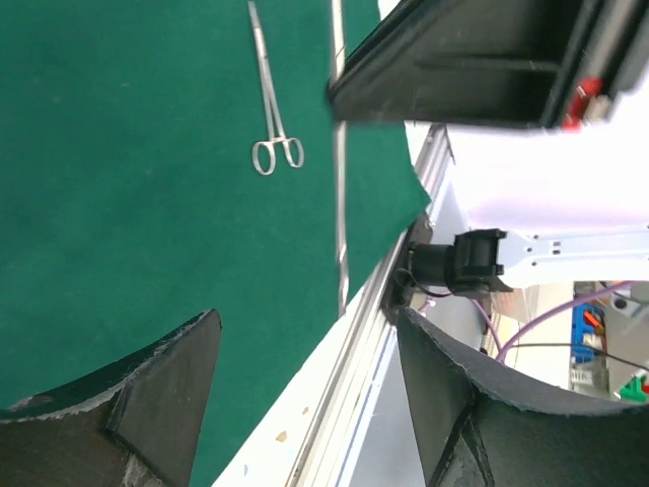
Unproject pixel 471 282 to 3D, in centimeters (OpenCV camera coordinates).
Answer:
(18.3, 4.7, 51.6)

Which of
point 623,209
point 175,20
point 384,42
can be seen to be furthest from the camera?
point 623,209

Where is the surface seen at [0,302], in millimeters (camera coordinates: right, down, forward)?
(-161, 27, 191)

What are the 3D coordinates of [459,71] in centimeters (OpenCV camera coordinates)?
(4.5, -6.2, 13.9)

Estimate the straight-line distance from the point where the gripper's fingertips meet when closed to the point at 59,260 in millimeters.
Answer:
153

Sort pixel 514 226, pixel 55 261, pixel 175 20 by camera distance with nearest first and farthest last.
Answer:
1. pixel 55 261
2. pixel 175 20
3. pixel 514 226

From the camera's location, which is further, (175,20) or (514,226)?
(514,226)

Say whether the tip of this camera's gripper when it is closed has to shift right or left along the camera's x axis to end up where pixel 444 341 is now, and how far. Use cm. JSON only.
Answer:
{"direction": "right", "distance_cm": 3.9}

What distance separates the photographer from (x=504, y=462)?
6.3 centimetres

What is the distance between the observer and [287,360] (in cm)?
37.4

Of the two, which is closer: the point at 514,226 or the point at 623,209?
the point at 623,209

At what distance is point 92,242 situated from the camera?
22.5 cm

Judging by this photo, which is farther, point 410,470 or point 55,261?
point 410,470

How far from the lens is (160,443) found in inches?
3.63

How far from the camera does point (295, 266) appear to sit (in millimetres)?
381

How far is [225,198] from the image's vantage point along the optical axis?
307 mm

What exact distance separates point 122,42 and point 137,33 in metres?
0.01

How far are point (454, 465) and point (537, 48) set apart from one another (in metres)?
0.14

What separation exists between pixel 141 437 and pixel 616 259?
0.47 metres

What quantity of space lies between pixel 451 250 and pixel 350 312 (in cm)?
18.2

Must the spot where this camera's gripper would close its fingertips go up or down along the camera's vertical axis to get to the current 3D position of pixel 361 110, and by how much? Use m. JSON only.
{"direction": "up", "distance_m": 0.074}

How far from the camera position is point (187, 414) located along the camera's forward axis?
4.33 inches

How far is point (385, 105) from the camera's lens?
0.471 feet

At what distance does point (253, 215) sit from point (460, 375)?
0.887 feet

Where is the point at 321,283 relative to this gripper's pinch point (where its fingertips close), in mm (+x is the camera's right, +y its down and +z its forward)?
(-1, 14, 270)

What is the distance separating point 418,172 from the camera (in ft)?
2.10
